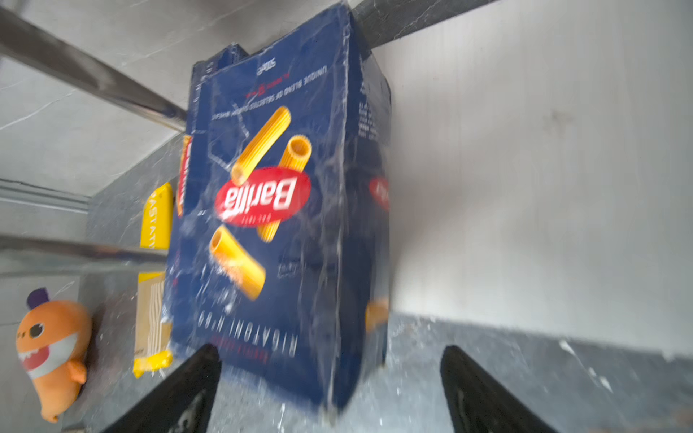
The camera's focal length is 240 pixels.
How close are the fingertips to the wide dark blue carton located at (x=278, y=281), distance-wise? Answer in centimetres. Roughly is fine. The wide dark blue carton located at (x=278, y=281) is 6 centimeters away.
